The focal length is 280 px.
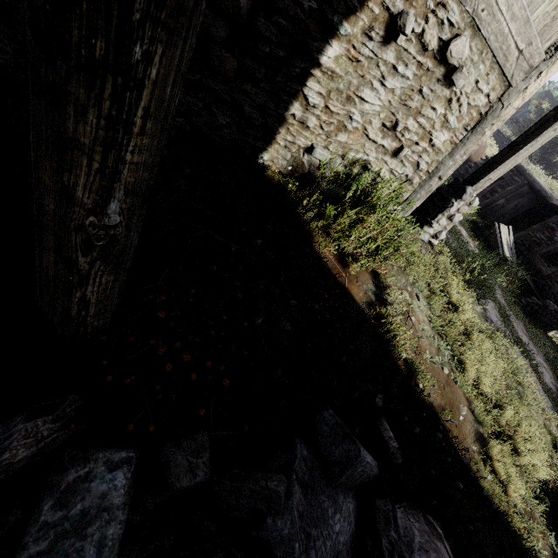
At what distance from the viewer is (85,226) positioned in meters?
1.10

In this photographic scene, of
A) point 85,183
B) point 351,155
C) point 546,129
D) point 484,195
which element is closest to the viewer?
point 85,183

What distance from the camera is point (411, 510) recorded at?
2.21 metres

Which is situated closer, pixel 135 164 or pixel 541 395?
pixel 135 164

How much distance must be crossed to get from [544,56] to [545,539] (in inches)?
237

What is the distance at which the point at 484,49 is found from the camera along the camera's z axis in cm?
344

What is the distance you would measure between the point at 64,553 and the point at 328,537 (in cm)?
133

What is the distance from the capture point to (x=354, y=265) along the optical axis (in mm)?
3609

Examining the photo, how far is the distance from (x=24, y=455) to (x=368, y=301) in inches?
129

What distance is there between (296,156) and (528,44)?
3.18m

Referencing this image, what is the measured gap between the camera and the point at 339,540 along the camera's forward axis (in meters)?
1.68

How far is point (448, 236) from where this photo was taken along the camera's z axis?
295 inches

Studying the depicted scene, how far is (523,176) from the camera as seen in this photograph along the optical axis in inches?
537

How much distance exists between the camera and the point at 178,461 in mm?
1665

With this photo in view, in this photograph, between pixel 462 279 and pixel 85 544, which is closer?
pixel 85 544

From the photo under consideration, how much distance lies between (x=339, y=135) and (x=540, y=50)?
275 cm

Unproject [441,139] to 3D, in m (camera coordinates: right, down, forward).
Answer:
(2.55, -2.20, 4.38)

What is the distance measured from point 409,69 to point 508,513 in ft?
17.0

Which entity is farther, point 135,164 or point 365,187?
point 365,187

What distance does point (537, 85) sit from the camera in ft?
12.9

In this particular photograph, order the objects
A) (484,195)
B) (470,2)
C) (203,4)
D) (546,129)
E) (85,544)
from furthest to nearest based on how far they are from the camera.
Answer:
(484,195) > (546,129) > (470,2) > (85,544) > (203,4)

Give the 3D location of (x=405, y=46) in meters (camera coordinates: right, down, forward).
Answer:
(1.43, -2.62, 3.15)

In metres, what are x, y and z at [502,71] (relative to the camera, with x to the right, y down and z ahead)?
(3.01, -2.79, 3.76)
